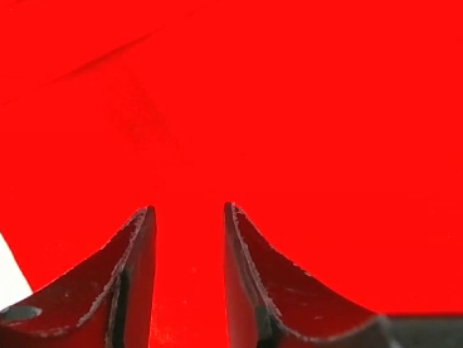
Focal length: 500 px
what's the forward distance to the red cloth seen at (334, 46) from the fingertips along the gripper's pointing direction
4.5cm
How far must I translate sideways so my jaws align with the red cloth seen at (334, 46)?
right 4.6cm
